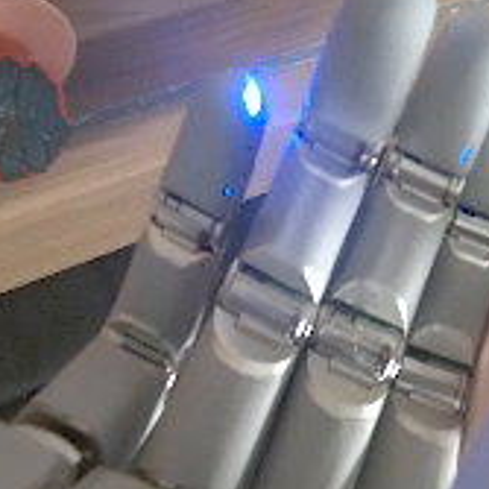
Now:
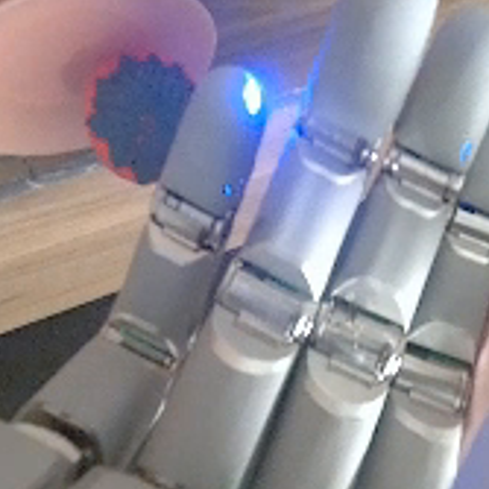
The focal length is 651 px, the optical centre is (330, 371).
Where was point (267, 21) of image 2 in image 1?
[127, 24]
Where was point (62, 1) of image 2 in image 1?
out of view
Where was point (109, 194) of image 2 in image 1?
out of view
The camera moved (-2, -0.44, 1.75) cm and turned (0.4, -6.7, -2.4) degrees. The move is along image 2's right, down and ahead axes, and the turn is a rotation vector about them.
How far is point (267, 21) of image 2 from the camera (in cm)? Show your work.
Same point in image 1: (127, 24)
Lens distortion: small, but non-square pixels can throw off triangulation
Depth ≈ 26.7 cm
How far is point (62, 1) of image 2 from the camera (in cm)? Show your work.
Same point in image 1: out of view, so can't triangulate
Depth ≈ 19.8 cm
